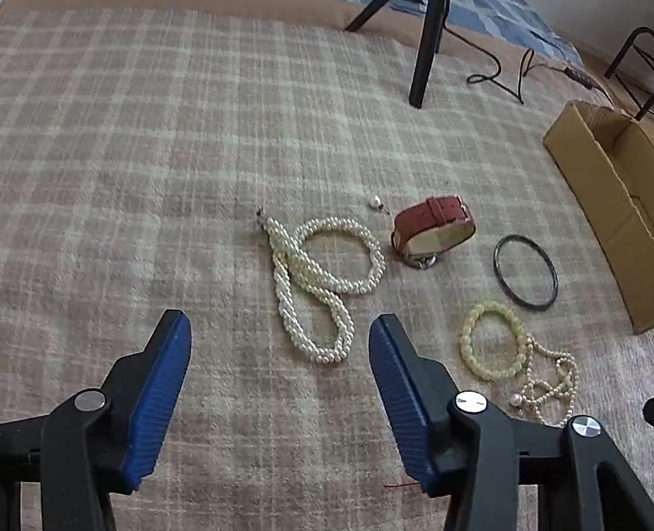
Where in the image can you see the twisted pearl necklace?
(318, 280)

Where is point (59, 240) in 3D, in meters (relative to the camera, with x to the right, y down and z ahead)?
(-0.169, -0.012, 0.224)

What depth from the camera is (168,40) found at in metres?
0.347

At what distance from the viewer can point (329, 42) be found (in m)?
0.412

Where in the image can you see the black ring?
(524,272)

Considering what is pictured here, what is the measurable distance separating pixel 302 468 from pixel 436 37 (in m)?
0.395

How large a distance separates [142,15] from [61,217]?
0.275m

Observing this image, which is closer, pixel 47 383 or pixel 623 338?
pixel 47 383

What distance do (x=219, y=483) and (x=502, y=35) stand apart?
777 millimetres

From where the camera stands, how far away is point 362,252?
0.947ft

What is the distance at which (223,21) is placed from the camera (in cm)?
38.6

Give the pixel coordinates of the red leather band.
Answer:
(432, 228)

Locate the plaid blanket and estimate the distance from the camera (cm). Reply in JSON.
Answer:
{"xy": [72, 168], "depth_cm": 25.1}

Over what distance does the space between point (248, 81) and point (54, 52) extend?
0.203m

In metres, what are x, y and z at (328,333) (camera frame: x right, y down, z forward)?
(0.001, 0.042, 0.253)

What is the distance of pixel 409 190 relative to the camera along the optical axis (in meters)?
0.328

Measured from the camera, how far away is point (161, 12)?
368mm

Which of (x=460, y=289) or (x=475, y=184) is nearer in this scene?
(x=460, y=289)

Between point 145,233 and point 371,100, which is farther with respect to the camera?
point 371,100

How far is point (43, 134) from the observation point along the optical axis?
25.6 centimetres

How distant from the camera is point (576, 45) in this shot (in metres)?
1.691
